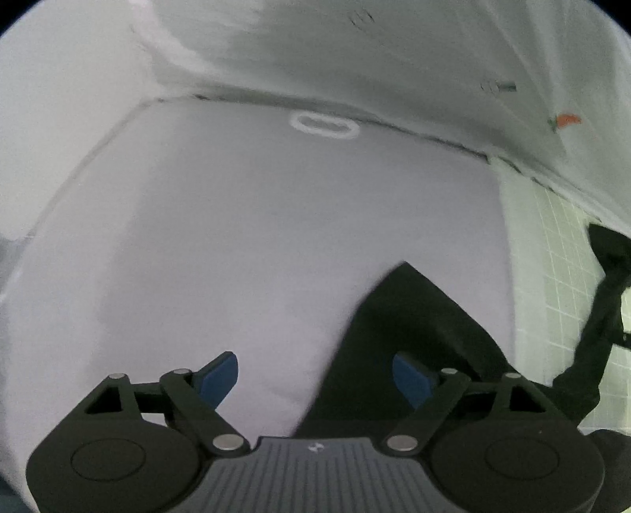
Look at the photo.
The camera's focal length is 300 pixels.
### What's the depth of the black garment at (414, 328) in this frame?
The camera is 23.2 cm from the black garment at (414, 328).

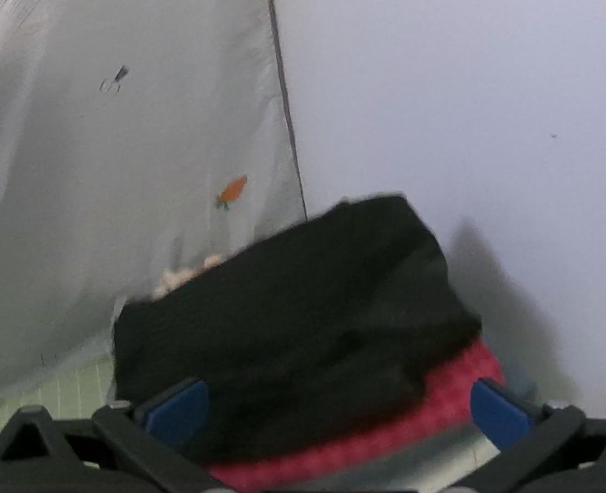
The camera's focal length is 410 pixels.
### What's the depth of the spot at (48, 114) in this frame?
The camera is 49.0 cm from the spot at (48, 114).

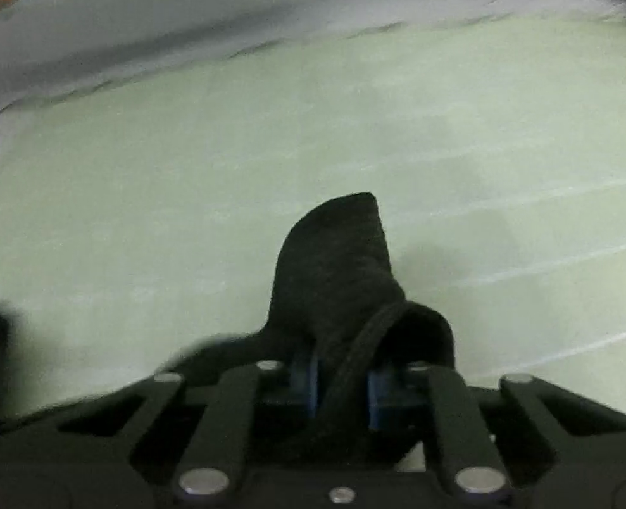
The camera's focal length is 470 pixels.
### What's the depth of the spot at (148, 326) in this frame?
The camera is 21.8 cm from the spot at (148, 326).

